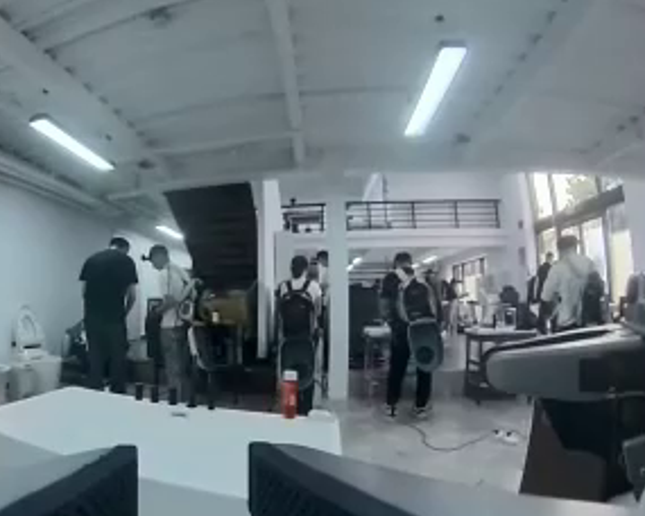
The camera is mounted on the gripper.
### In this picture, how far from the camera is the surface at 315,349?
118.5 inches.

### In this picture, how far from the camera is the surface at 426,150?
169.4 inches.

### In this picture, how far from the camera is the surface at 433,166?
169.0 inches.

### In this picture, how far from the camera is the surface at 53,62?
71.0 inches.

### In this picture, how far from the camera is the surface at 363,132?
153.2 inches.

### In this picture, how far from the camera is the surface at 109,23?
66.9 inches.

